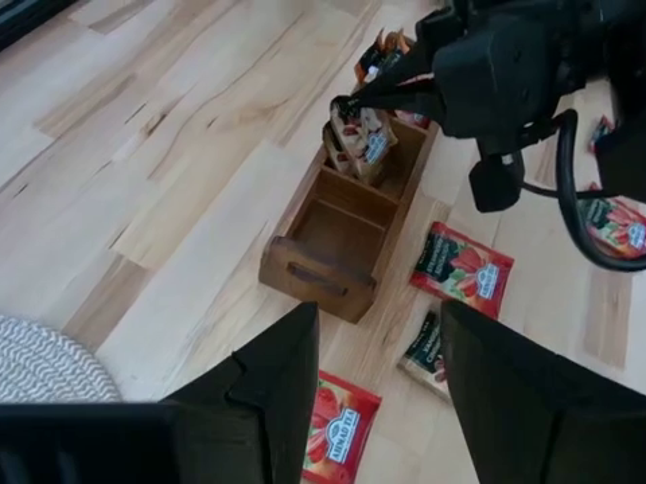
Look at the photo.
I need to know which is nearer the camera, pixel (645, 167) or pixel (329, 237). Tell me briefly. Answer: In the depth comparison of pixel (645, 167) and pixel (329, 237), the closer one is pixel (645, 167).
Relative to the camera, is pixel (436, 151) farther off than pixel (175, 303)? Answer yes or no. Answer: yes
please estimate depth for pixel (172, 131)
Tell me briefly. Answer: Pixel (172, 131) is at a depth of 14.6 inches.
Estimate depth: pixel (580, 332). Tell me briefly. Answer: The camera is separated from pixel (580, 332) by 13.6 inches.
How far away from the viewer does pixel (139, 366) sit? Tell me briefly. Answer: From where the picture was taken, pixel (139, 366) is about 11.0 inches away.
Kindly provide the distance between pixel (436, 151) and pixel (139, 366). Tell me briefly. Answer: The distance separating pixel (436, 151) and pixel (139, 366) is roughly 12.1 inches.
